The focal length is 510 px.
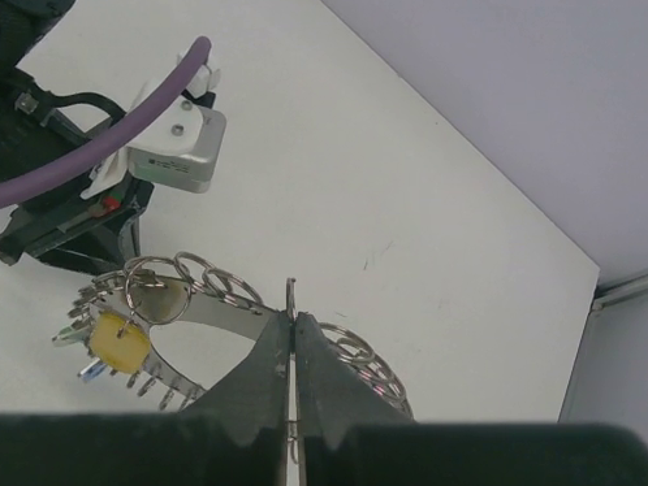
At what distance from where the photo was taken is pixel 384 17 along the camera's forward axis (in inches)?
26.50

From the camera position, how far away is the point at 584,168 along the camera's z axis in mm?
671

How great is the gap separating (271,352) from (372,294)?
438 mm

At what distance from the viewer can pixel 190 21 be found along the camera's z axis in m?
0.574

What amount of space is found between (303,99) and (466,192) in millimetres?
245

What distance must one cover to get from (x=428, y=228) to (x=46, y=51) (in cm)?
44.7

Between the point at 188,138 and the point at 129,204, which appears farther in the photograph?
the point at 129,204

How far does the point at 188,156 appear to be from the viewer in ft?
0.798

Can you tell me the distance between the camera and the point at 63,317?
1.263 ft

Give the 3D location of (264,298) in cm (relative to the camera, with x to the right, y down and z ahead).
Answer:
(-5.6, 5.2, 47.6)

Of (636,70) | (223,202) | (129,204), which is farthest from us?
(636,70)

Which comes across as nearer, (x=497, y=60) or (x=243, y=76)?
(x=243, y=76)

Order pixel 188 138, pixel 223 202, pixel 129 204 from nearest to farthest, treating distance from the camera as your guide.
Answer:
pixel 188 138
pixel 129 204
pixel 223 202

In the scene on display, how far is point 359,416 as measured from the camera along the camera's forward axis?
0.247 feet

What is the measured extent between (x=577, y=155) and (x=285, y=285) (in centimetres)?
42.7

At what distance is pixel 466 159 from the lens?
704 mm

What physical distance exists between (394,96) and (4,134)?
52.9cm

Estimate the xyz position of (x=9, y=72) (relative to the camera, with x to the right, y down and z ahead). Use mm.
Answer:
(-145, -79, 227)

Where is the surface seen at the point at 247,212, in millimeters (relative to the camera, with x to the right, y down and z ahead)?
(-76, -30, 507)

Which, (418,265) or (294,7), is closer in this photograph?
(418,265)

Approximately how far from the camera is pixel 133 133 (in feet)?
0.725

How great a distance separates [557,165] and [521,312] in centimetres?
20.5

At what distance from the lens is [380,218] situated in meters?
0.588
